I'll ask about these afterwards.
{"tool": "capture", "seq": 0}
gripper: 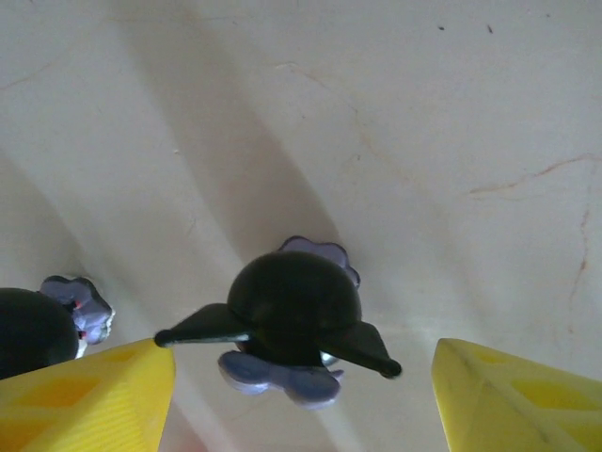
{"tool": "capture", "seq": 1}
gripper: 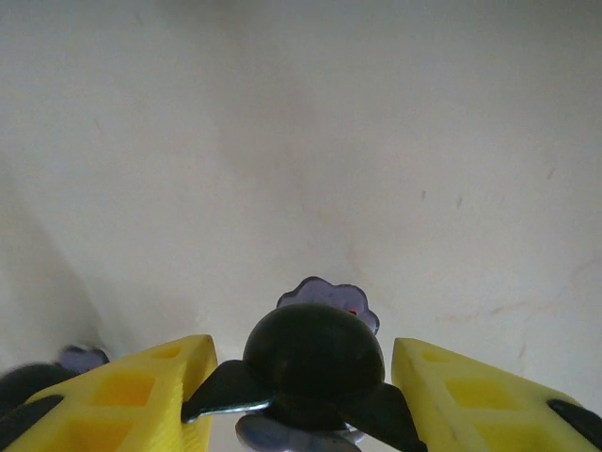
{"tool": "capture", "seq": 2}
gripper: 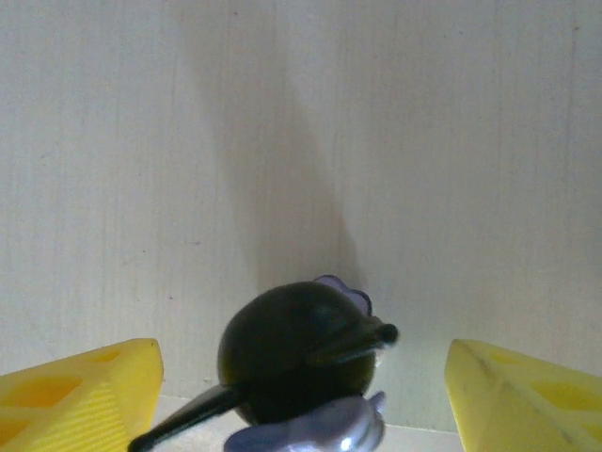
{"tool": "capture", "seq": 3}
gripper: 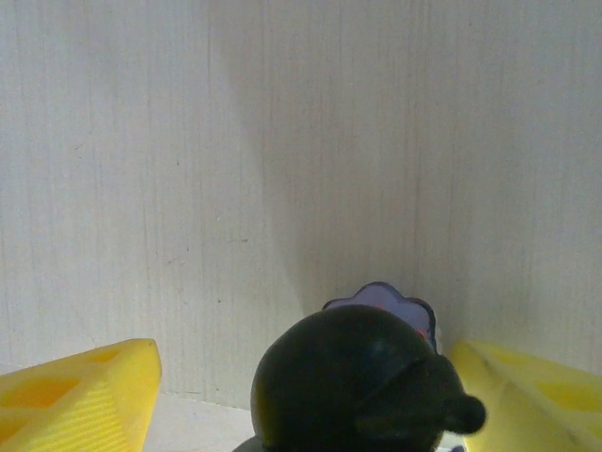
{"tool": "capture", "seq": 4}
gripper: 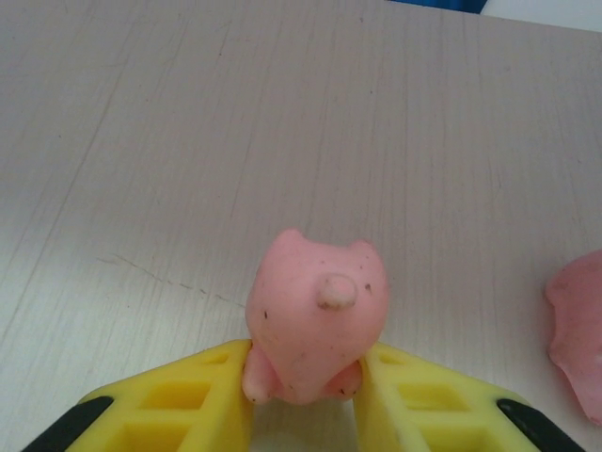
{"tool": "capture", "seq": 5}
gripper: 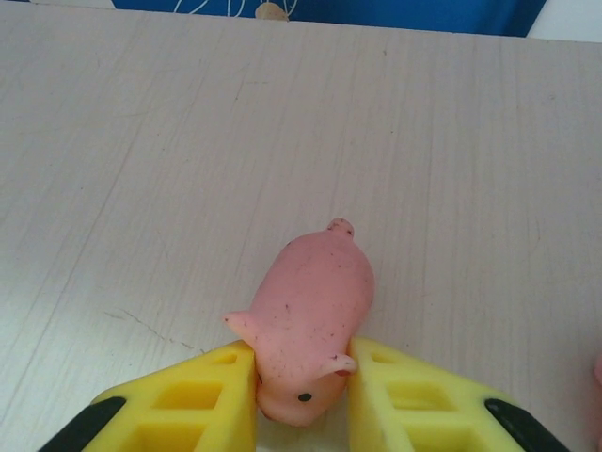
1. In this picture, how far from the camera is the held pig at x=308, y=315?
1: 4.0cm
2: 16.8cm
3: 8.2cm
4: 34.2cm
3
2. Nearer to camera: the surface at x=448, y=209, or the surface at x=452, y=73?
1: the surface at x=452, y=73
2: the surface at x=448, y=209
2
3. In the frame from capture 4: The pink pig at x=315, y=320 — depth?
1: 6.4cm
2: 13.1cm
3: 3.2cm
1
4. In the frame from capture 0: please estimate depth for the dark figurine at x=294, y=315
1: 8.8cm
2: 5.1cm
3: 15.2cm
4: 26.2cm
1
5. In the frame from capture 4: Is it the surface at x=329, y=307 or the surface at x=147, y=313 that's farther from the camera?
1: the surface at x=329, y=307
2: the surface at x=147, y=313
2
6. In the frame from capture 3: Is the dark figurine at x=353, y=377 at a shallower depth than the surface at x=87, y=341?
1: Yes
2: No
1
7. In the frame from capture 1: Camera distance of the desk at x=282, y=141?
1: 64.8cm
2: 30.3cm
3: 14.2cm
3
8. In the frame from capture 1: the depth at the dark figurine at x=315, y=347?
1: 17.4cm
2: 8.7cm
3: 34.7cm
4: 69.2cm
2
